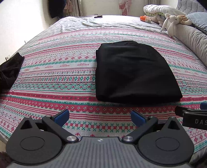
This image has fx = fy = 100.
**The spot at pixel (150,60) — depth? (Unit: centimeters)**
Maybe 26.8cm.

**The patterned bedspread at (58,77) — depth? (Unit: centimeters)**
Maybe 28.0cm.

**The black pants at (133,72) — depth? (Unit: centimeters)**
Maybe 23.0cm.

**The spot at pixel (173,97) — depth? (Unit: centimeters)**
Maybe 18.5cm.

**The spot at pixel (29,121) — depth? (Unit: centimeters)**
Maybe 7.5cm.

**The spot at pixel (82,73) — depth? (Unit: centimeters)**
Maybe 28.4cm.

